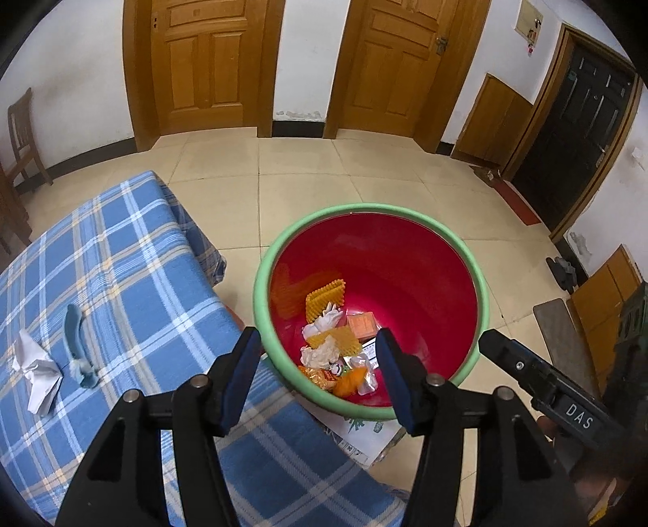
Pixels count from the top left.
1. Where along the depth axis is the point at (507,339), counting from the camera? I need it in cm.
12.3 cm
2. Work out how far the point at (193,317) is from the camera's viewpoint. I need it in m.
0.165 m
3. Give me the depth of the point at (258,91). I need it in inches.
52.6 in
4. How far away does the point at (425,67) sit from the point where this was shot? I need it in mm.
1323 mm
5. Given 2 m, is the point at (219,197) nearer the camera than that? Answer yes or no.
Yes
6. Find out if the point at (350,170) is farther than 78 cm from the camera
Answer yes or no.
Yes
